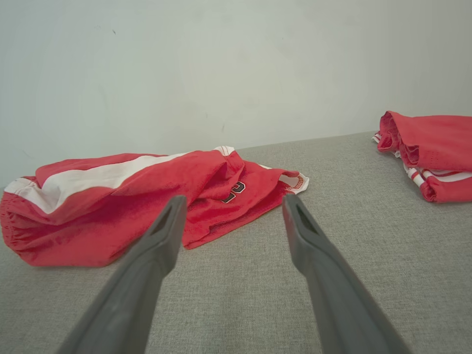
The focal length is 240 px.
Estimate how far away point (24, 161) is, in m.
0.693
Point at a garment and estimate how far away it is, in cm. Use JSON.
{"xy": [79, 209], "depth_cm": 22.2}
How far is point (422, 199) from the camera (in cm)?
24.0
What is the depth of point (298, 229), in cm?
8.8
